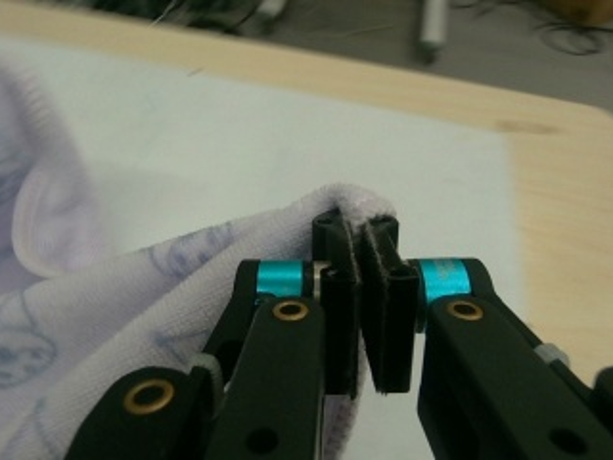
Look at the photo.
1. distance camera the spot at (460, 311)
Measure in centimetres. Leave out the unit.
7.2
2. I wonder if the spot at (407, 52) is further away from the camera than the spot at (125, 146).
yep
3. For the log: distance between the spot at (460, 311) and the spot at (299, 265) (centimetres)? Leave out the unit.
3.2
